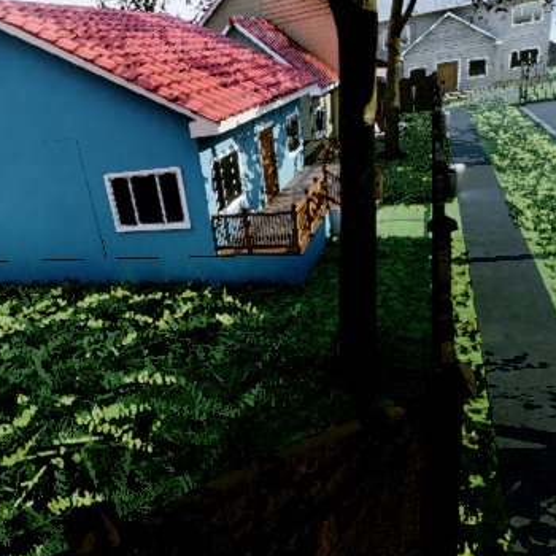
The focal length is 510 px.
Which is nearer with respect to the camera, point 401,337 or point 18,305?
point 401,337

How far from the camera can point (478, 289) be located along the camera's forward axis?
10684 mm

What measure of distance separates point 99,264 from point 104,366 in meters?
4.47

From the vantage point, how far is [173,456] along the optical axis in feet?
21.8

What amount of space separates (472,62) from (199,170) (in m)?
35.7

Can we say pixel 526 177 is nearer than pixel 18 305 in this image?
No

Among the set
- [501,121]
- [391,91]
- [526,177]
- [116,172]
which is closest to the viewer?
[116,172]

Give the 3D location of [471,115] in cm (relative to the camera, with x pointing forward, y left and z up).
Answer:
(3263, -1117, 964)

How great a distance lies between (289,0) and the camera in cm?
2560

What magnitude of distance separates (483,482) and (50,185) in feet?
35.8

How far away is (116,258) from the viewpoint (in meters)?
12.4

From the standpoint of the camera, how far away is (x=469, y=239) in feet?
43.8

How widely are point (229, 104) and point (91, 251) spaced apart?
4.99m

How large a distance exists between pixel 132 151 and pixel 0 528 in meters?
8.05

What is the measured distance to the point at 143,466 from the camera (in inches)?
257

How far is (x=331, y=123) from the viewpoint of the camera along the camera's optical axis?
2691 centimetres

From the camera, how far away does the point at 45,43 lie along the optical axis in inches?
405

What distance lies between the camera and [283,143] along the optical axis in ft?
56.8

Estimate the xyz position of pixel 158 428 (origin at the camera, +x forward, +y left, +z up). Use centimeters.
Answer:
(718, 177, -220)

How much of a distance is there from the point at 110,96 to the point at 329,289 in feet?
20.7

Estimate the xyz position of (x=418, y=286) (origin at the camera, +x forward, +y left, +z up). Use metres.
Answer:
(11.00, -2.80, -0.20)

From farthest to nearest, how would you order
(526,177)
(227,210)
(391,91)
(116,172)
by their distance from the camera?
(391,91) > (526,177) > (227,210) > (116,172)

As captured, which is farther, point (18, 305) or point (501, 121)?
point (501, 121)
